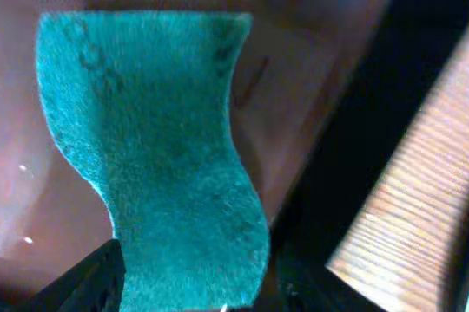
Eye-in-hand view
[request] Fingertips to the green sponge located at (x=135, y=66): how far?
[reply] 0.066 m.
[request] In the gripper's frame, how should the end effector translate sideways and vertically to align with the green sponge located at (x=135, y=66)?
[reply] Left by 0.020 m / up by 0.059 m.
